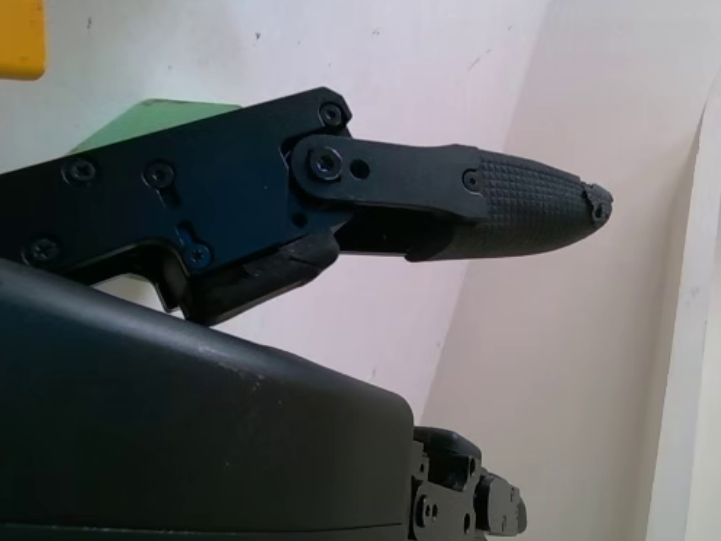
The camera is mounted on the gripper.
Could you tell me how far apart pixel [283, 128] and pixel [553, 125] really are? Roughly 103.0 cm.
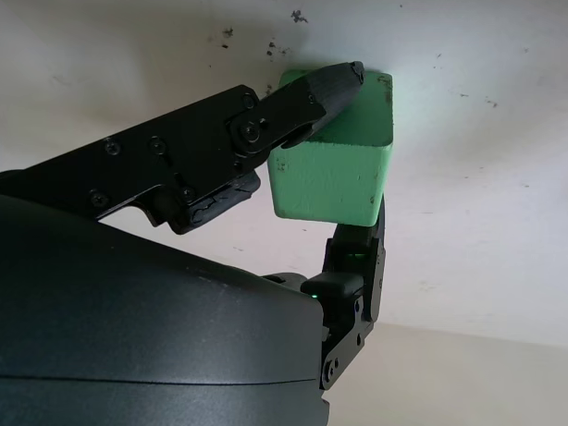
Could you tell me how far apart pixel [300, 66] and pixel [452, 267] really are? Roughly 27.5 cm.
